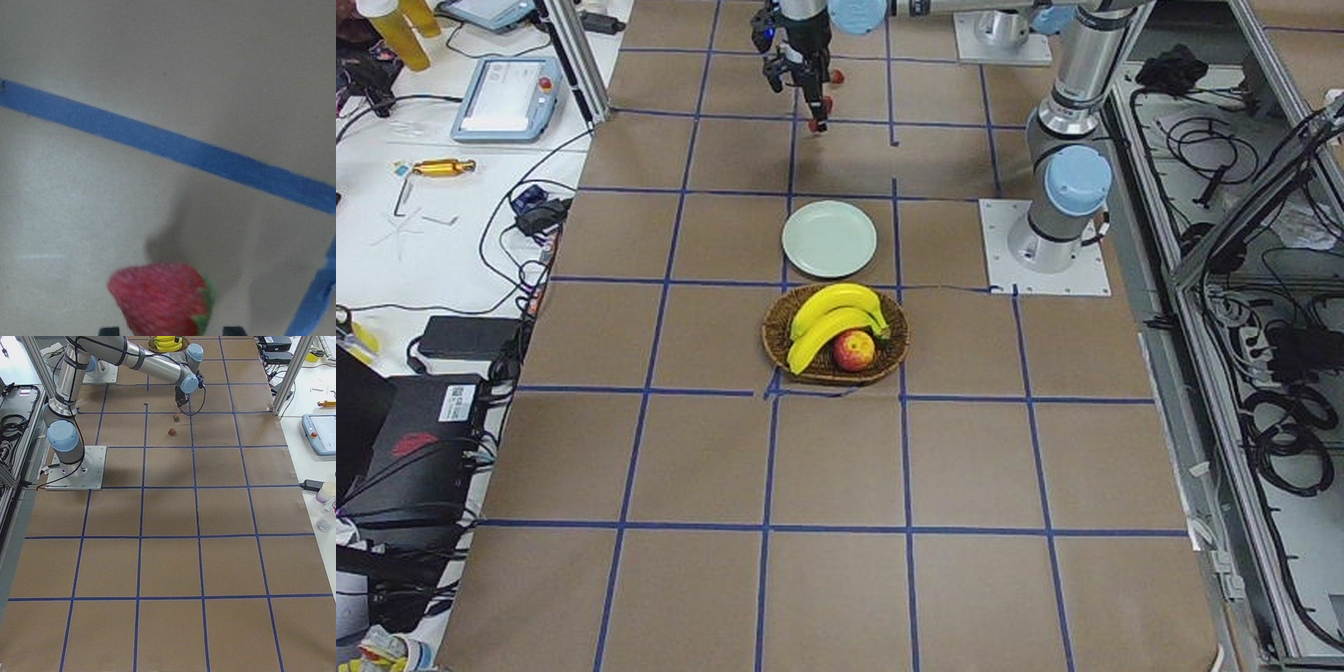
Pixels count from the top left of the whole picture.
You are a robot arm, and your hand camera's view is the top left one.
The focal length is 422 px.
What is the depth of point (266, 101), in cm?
14.1
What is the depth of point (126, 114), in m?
0.150
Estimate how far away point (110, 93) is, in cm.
14.9
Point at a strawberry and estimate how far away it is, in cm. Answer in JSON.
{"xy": [162, 305], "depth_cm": 14.3}
